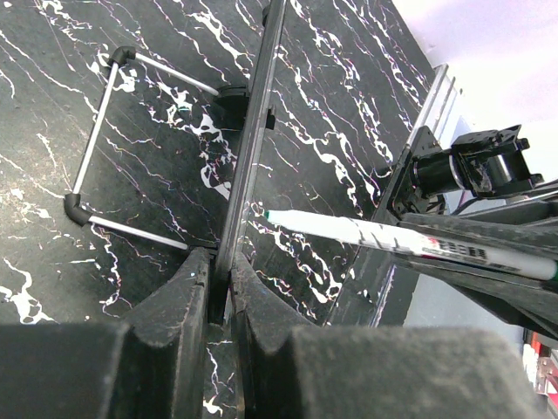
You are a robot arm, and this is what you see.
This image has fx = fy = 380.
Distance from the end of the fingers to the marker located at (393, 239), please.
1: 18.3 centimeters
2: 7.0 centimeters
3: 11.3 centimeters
2
